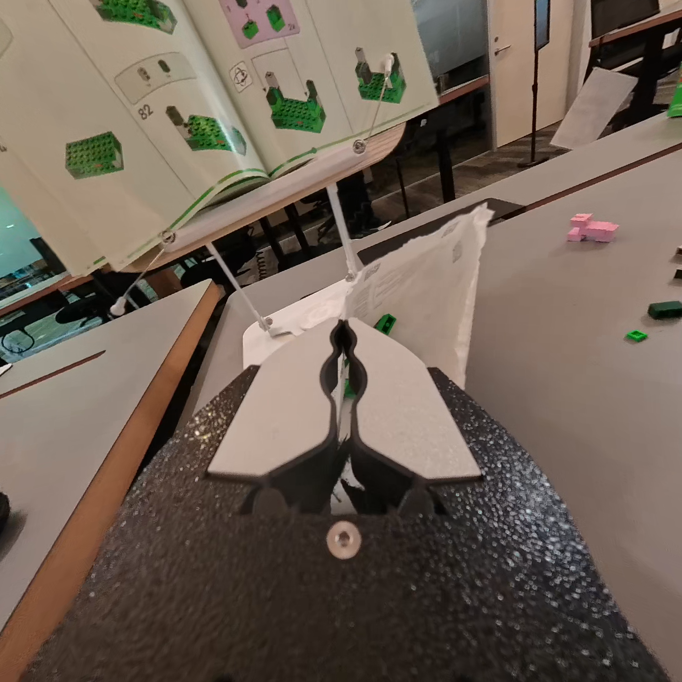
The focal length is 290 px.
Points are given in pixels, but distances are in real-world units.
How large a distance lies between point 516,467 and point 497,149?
15.162 ft

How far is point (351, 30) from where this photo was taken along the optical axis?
0.847ft

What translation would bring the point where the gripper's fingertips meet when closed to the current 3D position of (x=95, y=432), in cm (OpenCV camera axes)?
(-23.3, 9.5, 12.7)

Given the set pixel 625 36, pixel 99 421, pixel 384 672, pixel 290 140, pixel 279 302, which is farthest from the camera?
pixel 625 36

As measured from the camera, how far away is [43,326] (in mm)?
3282

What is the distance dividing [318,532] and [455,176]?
394.3 centimetres

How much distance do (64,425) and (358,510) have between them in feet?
1.101

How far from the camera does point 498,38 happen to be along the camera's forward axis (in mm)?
2996

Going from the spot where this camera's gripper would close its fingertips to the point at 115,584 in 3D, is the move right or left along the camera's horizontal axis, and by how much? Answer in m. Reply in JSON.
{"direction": "left", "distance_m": 0.037}

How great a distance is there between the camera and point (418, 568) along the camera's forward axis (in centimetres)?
4.6

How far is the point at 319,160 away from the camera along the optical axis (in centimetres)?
26.2

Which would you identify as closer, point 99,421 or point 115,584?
point 115,584

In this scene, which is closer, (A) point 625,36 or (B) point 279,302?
(B) point 279,302

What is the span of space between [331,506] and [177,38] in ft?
1.125

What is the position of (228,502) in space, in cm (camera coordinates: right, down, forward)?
(-2.3, 3.3, 5.8)

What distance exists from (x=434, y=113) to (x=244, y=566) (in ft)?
6.075

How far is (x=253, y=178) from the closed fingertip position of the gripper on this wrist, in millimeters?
187

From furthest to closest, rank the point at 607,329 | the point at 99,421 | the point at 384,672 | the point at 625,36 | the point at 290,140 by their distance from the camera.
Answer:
the point at 625,36
the point at 99,421
the point at 290,140
the point at 607,329
the point at 384,672

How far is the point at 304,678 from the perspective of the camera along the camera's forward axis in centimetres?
3.6

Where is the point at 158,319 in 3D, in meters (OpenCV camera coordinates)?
(-0.304, -0.036, 0.478)

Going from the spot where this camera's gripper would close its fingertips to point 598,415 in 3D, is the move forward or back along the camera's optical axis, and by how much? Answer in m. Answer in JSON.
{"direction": "forward", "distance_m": 0.031}

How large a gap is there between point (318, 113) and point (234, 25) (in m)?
0.084

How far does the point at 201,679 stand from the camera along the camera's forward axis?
0.119ft

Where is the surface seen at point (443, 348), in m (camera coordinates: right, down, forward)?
(0.056, 0.004, 0.156)

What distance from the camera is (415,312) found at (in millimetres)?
156

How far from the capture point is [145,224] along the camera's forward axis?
23.7cm

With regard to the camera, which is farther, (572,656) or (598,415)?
(598,415)
